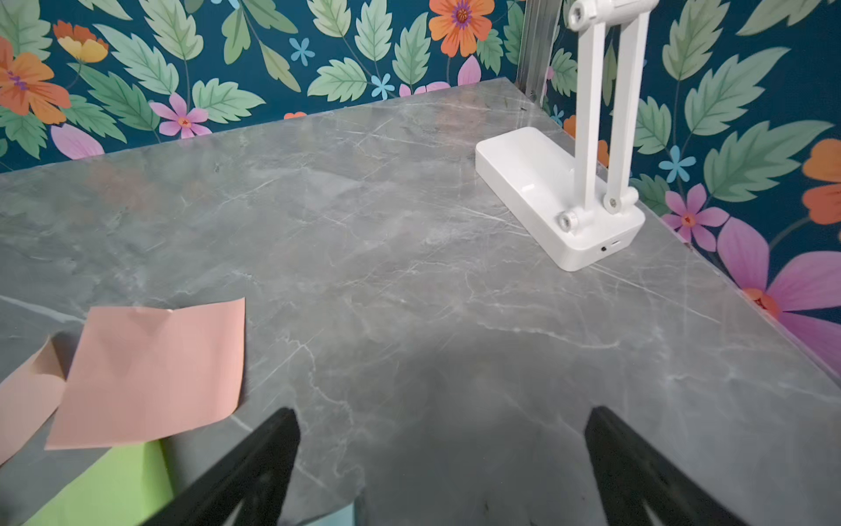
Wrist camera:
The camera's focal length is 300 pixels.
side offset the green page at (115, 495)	0.155 metres left
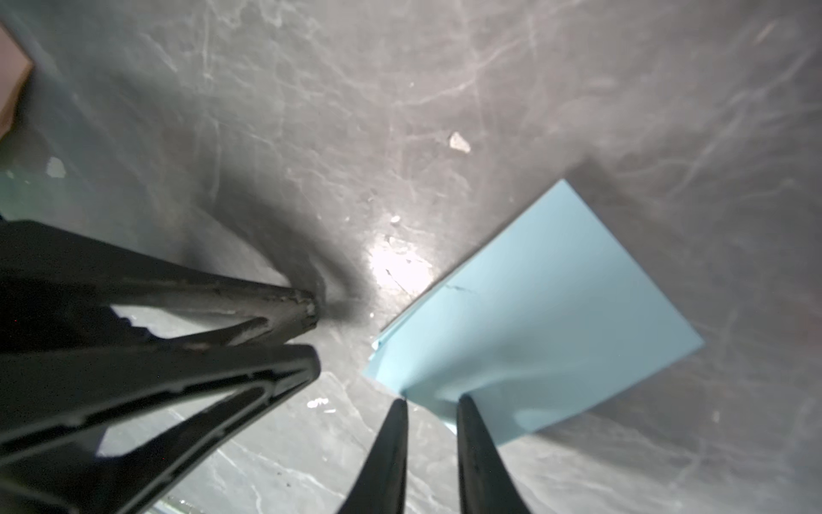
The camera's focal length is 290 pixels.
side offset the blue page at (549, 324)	0.036 metres right
